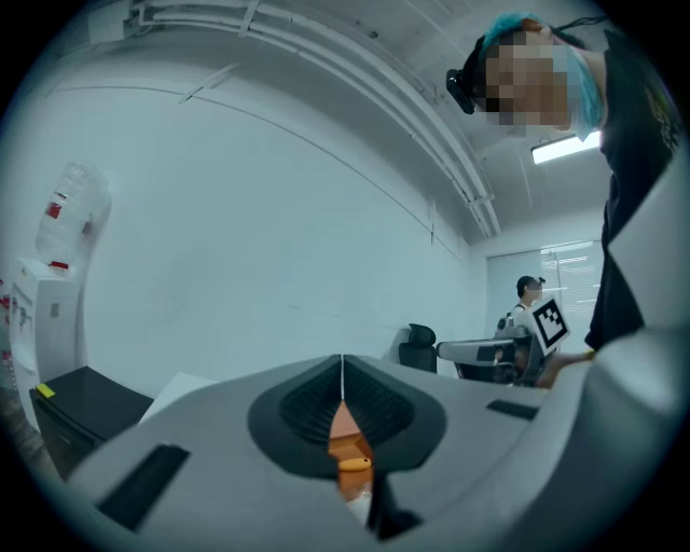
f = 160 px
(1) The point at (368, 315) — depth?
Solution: 109.2 centimeters
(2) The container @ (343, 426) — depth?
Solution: 31.0 centimeters
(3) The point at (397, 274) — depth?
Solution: 130.6 centimeters
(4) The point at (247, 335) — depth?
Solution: 68.5 centimeters
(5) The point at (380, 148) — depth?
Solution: 142.2 centimeters
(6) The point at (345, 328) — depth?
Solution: 98.5 centimeters
